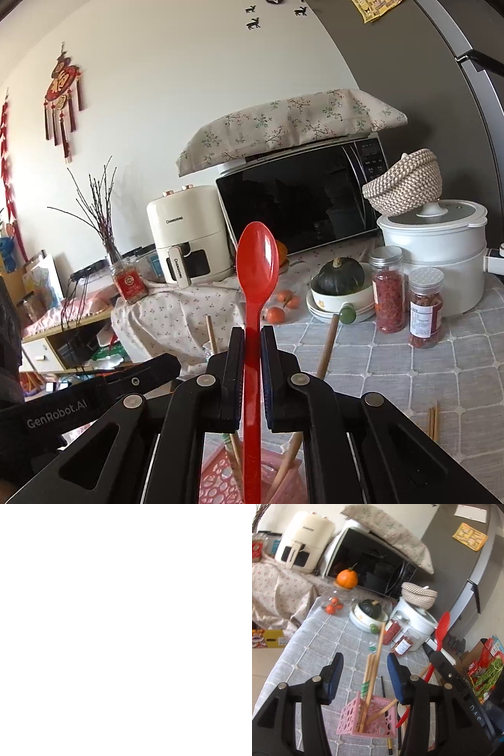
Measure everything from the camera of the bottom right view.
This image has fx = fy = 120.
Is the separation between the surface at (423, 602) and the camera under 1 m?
yes

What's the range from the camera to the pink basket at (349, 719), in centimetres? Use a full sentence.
The z-distance from the camera to the pink basket at (349, 719) is 14.1 cm.

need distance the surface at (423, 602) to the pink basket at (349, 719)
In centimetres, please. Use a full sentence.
Measured point to point, the surface at (423, 602) and the pink basket at (349, 719) are 47.2 cm apart.

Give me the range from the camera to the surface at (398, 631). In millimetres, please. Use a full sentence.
The range from the camera to the surface at (398, 631) is 471 mm.

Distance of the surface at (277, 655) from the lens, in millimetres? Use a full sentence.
In camera coordinates, the surface at (277, 655) has a depth of 450 mm.

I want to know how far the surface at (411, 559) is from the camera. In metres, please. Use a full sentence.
Measured from the camera, the surface at (411, 559) is 0.533 m away.

